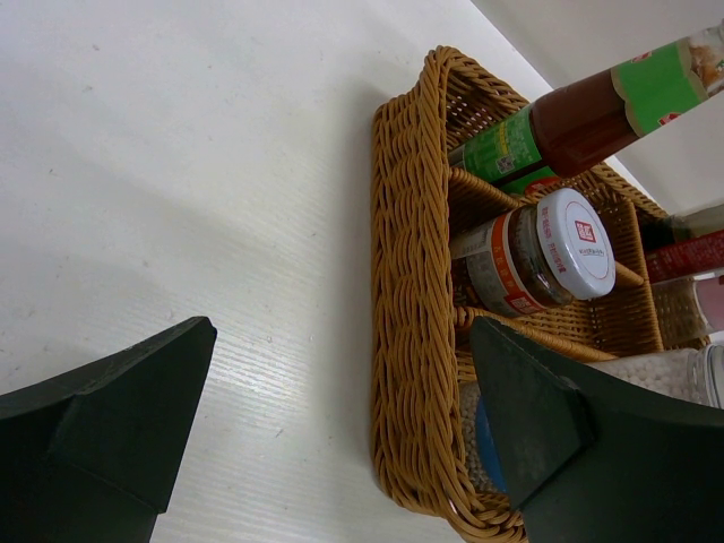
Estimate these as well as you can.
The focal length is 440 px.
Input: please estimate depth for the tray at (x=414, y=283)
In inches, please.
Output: approximately 9.2 in
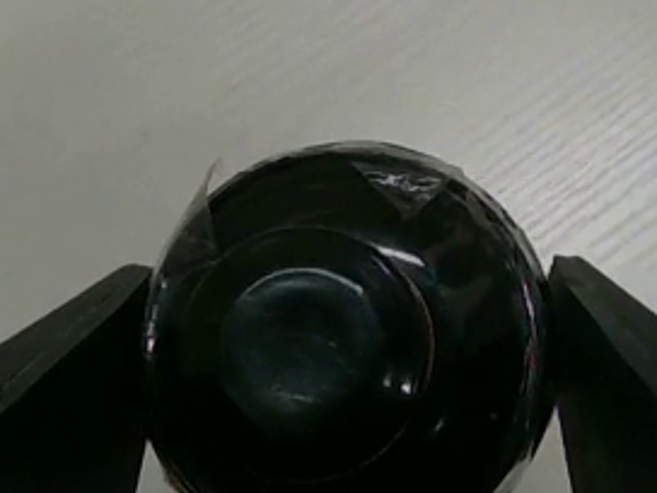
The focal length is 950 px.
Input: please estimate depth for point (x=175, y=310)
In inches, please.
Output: approximately 4.9 in
